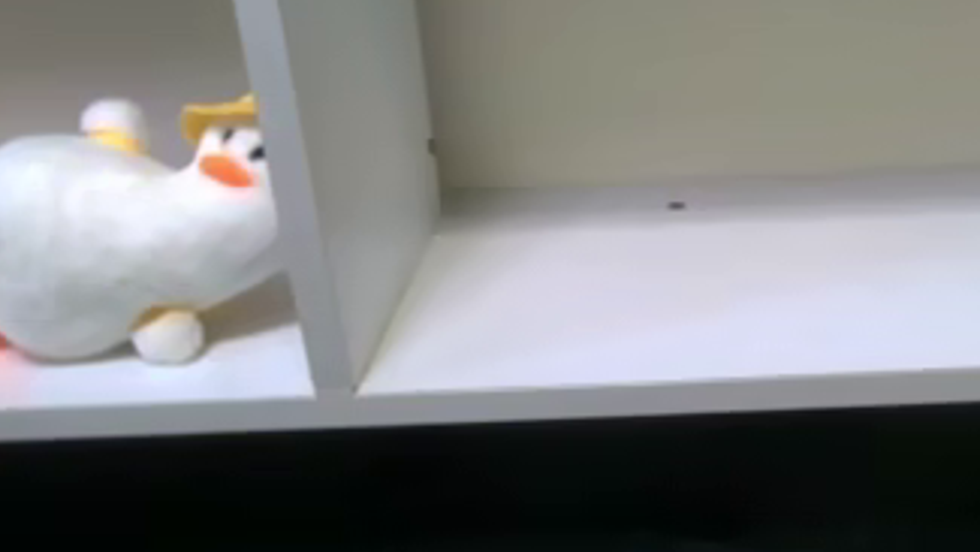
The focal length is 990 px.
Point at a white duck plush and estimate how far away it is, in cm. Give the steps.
Pixel: (107, 239)
Edges: (41, 136), (49, 356)
Apparent span = sqrt((49 - 41)^2 + (356 - 136)^2) = 220 px
Physical span: about 7.4 cm
Distance = focal length * physical span / apparent span = 990 * 7.4 / 220 = 33.3 cm
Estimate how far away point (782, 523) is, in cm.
38.6
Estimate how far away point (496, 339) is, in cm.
34.1
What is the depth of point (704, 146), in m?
0.458
